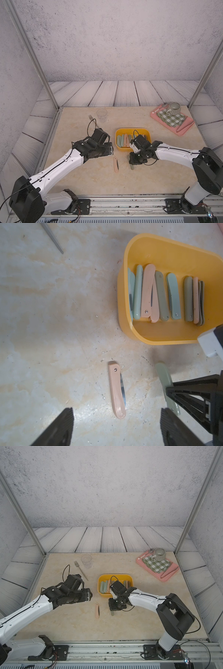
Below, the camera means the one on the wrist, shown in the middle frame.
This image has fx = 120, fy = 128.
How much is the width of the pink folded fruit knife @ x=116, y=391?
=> 2.7 cm
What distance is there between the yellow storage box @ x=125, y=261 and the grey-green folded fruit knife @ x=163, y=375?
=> 19.8 cm
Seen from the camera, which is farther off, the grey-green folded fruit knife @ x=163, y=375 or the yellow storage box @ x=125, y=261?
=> the grey-green folded fruit knife
